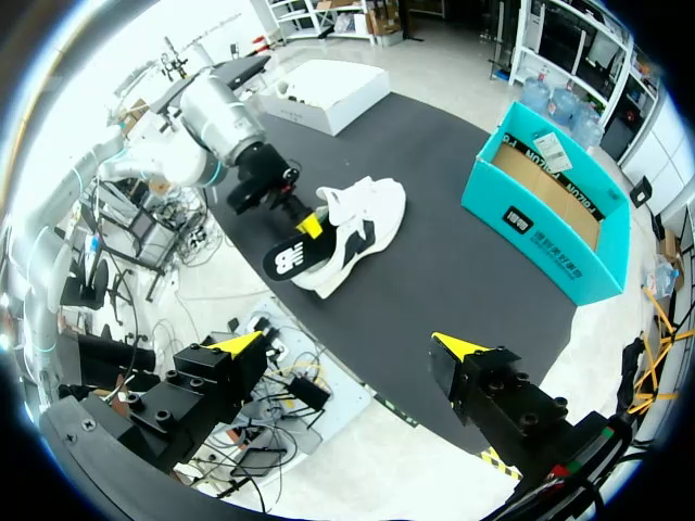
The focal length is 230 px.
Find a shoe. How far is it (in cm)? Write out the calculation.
Position in the image: (365, 212)
Endpoints: (335, 290), (367, 177)
Apparent size = √((367 − 335)² + (290 − 177)²) = 117 px
Real size ≈ 22.6 cm
Depth = focal length × real size / apparent size = 230 × 22.6 / 117 = 44.4 cm
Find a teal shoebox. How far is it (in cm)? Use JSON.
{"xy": [515, 198], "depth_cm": 31.3}
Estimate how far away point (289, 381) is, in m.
1.014
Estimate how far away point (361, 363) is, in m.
0.405
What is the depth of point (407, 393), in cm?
36.7
